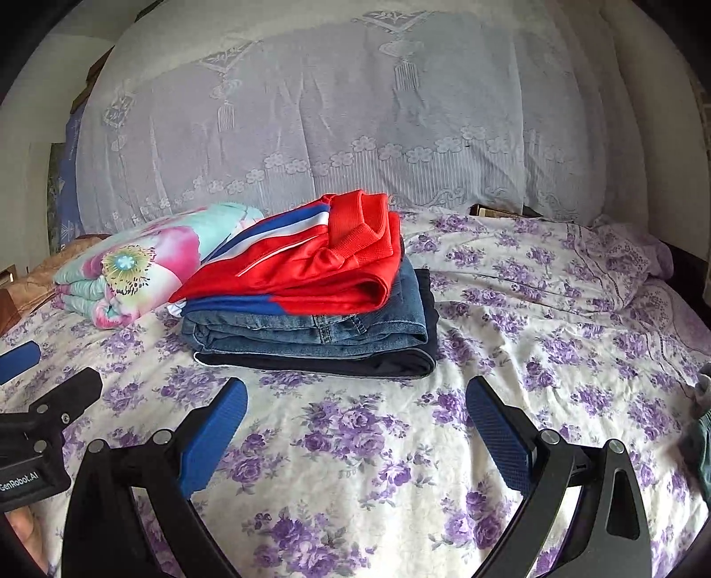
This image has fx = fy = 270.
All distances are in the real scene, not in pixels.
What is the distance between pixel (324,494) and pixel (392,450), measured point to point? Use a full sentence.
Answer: In the real scene, pixel (324,494) and pixel (392,450) are separated by 5.7 centimeters, point to point.
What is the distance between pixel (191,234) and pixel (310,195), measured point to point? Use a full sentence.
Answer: In the real scene, pixel (191,234) and pixel (310,195) are separated by 29.2 centimeters, point to point.
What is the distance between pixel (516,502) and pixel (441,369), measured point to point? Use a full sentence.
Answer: In the real scene, pixel (516,502) and pixel (441,369) are separated by 15.5 centimeters, point to point.
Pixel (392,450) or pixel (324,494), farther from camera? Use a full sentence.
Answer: Between pixel (392,450) and pixel (324,494), the object deeper in the scene is pixel (392,450).
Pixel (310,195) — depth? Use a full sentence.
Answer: From where the picture was taken, pixel (310,195) is about 59.2 centimeters away.
